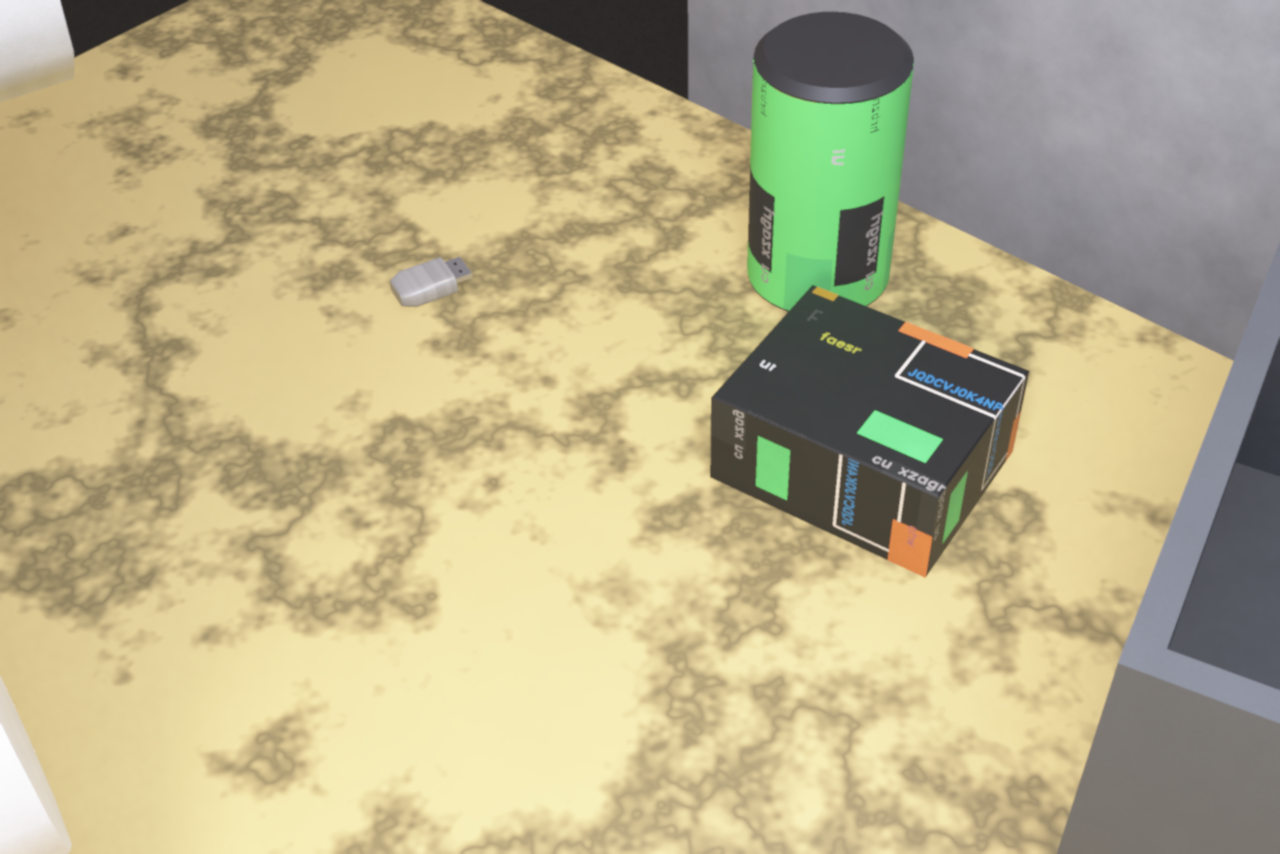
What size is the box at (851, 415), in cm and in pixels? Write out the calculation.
Actual size: about 11.0 cm
Endpoints: (741, 364), (991, 480)
Apparent size = sqrt((991 - 741)^2 + (480 - 364)^2) = 276 px
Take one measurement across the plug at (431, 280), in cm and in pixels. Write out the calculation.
Actual size: about 3.7 cm
Endpoints: (394, 293), (468, 268)
Apparent size = sqrt((468 - 394)^2 + (293 - 268)^2) = 78 px
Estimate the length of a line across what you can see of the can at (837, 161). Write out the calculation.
Actual size: about 6.4 cm
Endpoints: (750, 159), (902, 164)
Apparent size = sqrt((902 - 750)^2 + (164 - 159)^2) = 152 px
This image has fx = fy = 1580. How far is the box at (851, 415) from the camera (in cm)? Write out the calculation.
Distance = focal length * actual size / apparent size = 1580 * 11.0 / 276 = 63.0 cm
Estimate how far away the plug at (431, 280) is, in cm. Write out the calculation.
Distance = focal length * actual size / apparent size = 1580 * 3.7 / 78 = 74.9 cm
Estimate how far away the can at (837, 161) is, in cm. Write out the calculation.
Distance = focal length * actual size / apparent size = 1580 * 6.4 / 152 = 66.5 cm
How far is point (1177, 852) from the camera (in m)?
0.342
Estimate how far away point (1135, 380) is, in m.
0.681
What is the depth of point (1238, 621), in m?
0.586
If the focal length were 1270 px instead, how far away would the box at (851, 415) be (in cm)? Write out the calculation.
Distance = focal length * actual size / apparent size = 1270 * 11.0 / 276 = 50.6 cm
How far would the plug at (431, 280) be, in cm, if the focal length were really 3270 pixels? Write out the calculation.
Distance = focal length * actual size / apparent size = 3270 * 3.7 / 78 = 155.1 cm
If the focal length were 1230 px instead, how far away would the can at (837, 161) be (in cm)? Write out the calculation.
Distance = focal length * actual size / apparent size = 1230 * 6.4 / 152 = 51.8 cm
